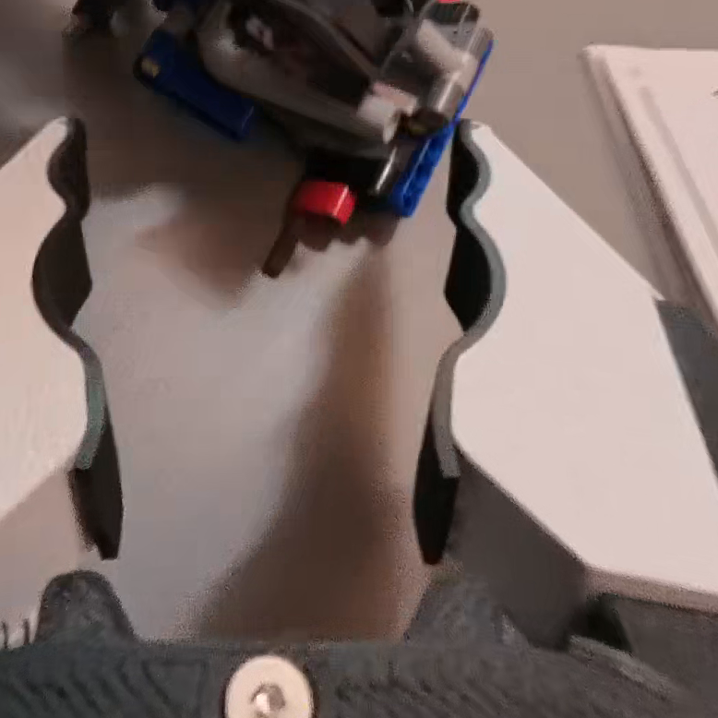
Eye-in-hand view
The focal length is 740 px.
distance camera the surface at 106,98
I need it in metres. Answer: 0.170 m
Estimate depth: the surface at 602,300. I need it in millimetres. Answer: 94 mm
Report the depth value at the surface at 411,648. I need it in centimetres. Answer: 6.0 cm
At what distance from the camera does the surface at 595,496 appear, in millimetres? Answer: 75 mm
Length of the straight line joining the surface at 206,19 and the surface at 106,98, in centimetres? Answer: 4.9 cm
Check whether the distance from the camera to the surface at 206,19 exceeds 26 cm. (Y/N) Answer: N
